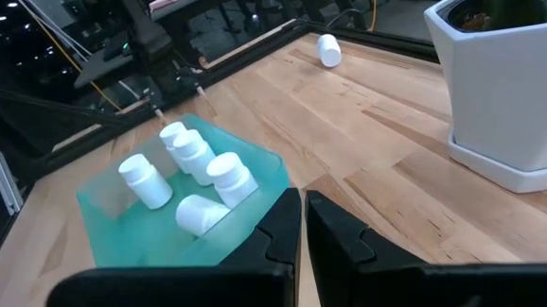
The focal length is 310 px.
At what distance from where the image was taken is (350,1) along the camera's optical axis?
3.075m

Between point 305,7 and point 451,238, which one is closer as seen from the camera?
point 451,238

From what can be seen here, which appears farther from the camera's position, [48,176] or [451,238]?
[48,176]

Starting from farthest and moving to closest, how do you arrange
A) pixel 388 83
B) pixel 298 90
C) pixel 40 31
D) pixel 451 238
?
1. pixel 40 31
2. pixel 298 90
3. pixel 388 83
4. pixel 451 238

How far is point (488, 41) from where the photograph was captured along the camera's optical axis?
18.4cm

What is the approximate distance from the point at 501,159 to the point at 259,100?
0.402 m

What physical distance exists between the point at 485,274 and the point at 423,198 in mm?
264

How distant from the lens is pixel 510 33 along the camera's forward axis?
175mm

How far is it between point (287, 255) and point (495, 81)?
0.214 m

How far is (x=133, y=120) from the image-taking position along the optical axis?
0.711 metres

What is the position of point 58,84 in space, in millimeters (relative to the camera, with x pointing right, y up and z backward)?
(-2233, 718, -3150)

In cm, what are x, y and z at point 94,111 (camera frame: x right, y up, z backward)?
(-41.0, 9.5, -69.6)

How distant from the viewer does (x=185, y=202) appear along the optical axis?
13.05 inches

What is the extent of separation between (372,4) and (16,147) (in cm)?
347.1

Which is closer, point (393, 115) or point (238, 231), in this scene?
point (238, 231)

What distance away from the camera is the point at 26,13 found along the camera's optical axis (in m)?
2.870

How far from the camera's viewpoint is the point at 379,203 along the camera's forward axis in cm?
28.7

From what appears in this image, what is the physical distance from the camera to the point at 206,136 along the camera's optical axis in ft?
1.333

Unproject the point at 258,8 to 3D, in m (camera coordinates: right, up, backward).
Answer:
(-0.157, 1.575, -3.279)

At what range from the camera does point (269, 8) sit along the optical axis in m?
3.287

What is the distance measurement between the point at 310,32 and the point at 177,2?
67.1cm

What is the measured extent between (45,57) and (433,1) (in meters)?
3.895

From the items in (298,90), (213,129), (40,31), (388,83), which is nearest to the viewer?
(213,129)
